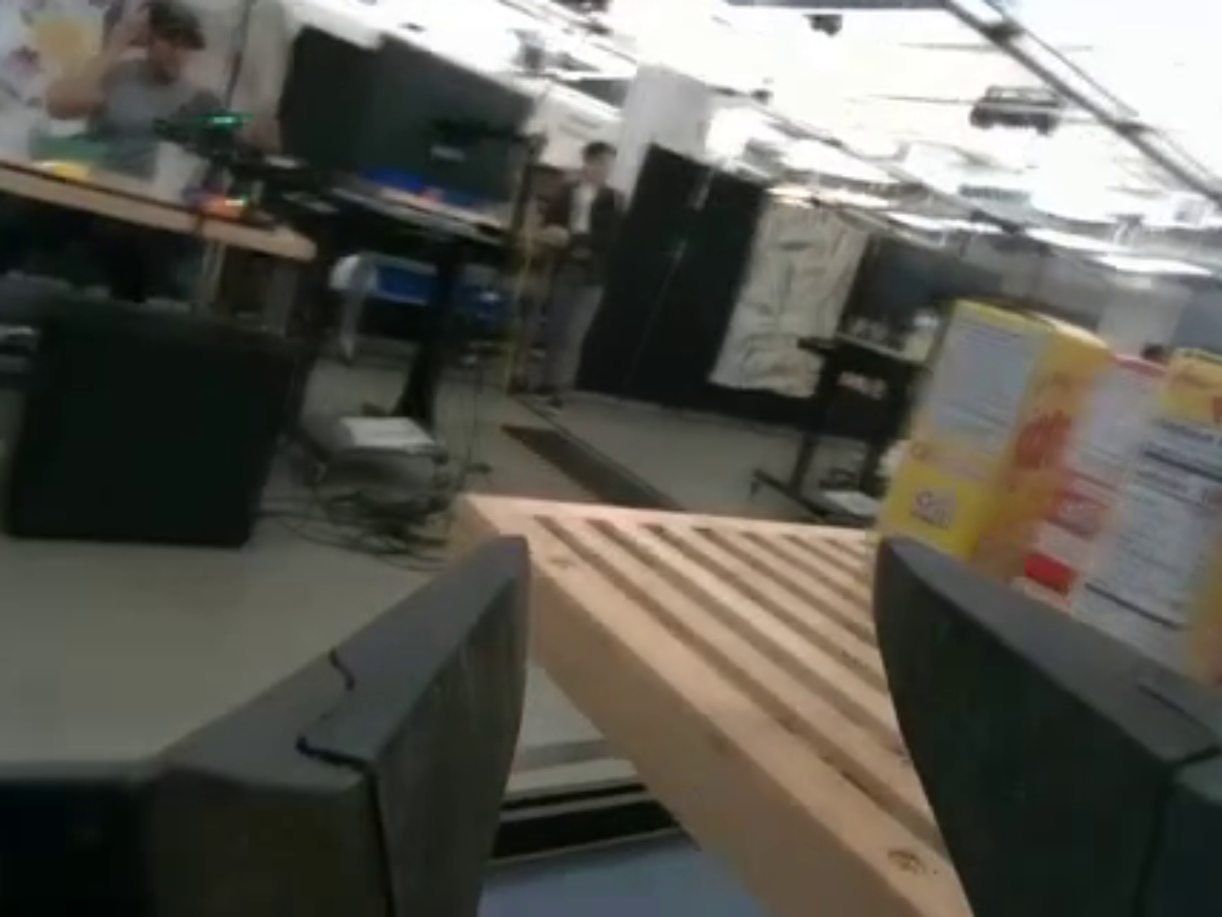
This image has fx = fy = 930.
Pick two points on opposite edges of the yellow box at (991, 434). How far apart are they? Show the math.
Actual size ≈ 6.5 cm
Edges: (920, 407), (1059, 461)
Apparent size = √((1059 − 920)² + (461 − 407)²) = 149 px
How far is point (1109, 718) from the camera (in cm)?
6.3
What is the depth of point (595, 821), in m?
0.438
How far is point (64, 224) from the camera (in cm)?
296.8
